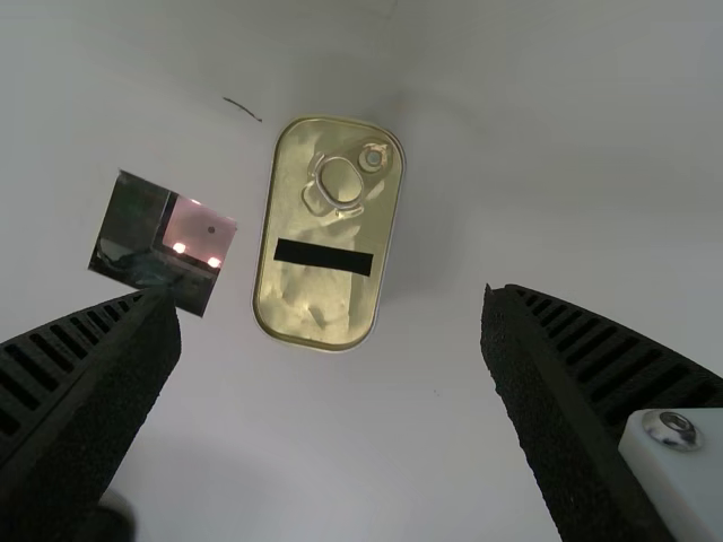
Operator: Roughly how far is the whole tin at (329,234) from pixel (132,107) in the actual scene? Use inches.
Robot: 5 in.
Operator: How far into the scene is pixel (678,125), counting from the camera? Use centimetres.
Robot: 23 cm.
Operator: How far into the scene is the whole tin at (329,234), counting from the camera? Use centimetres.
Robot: 20 cm.
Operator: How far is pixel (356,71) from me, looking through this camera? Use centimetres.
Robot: 23 cm.
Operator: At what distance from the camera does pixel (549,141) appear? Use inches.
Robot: 9 in.
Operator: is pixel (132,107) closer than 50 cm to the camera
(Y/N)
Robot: Y.
